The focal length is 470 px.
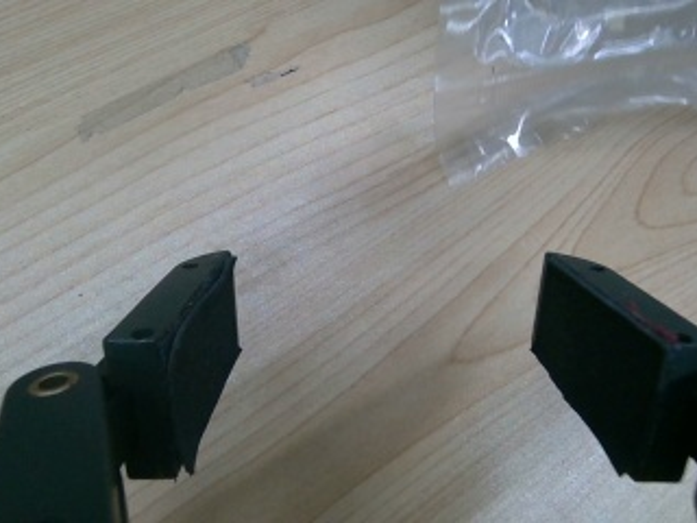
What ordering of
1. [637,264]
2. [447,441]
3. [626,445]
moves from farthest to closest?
[637,264] > [447,441] > [626,445]

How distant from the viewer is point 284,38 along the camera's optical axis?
0.164 m

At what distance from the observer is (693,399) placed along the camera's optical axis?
59mm

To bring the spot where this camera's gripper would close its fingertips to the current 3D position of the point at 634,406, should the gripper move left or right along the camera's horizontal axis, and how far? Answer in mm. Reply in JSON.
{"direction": "right", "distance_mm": 31}

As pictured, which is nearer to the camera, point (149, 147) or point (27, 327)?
point (27, 327)

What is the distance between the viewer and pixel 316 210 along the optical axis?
140mm

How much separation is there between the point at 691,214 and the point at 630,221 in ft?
0.067

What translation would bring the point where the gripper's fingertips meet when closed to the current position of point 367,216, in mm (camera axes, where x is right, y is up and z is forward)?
(-3, 20, 28)

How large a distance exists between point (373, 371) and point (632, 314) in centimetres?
7.1

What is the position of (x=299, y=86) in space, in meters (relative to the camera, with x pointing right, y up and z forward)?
(-0.016, 0.059, 0.157)

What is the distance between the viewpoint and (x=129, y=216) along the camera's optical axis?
135mm

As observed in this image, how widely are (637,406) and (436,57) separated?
13.6 cm

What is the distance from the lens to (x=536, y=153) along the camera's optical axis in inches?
6.01

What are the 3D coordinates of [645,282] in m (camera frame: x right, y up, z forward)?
(0.087, -0.006, 0.138)

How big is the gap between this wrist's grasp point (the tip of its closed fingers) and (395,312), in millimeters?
20

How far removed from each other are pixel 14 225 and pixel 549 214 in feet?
0.516

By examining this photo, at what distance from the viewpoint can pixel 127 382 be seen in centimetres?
6.7

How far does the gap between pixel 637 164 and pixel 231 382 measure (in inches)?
5.60

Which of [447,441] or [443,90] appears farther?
[443,90]

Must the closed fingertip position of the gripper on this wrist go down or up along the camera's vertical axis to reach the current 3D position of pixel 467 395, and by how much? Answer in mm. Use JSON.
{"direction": "down", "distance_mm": 28}

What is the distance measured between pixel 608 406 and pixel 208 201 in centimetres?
11.3

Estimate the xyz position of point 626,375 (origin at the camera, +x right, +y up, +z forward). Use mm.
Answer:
(39, -16, 66)

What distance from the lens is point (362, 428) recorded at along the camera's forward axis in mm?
119

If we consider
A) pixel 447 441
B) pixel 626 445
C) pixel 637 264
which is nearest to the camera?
pixel 626 445

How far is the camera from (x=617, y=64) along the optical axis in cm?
16.9

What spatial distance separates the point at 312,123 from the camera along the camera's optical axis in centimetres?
15.1
